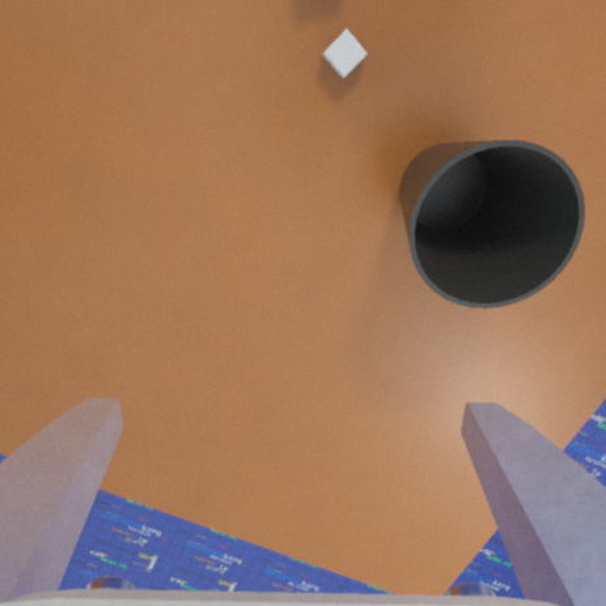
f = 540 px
How far should you strafe to line up with the cup? Roughly is fine. Answer in a sentence.

The left/right displacement of the cup relative to the tool tip is 14 cm to the right.

how far left-right is the block relative to the hand
Roughly is fine. Answer in a sentence.

The side-to-side move that centers the gripper on the block is 3 cm to the right.

In this picture, how far from the camera is the block? Roughly is fine. Answer in a sentence.

The estimated depth of the block from the camera is 34 cm.

Is the spot at pixel (558, 228) on the gripper's right or left side? Answer in a sentence.

The lateral correction needed for the spot at pixel (558, 228) is to the right.

Could you work out how far sideways the hand must move to line up with the spot at pixel (335, 266)? Roughly is fine. Answer in a sentence.

Seen from the wrist camera, the spot at pixel (335, 266) is offset from the fingertips by 3 cm to the right.

Along the approach axis only, how far from the fingertips to the cup? Roughly is fine. Answer in a sentence.

The approach depth from the fingertips to the cup is about 28 cm.

In the gripper's camera frame: up or down to point at the block? Answer in a sentence.

To face the block head-on, the arm should shift in its camera frame up.

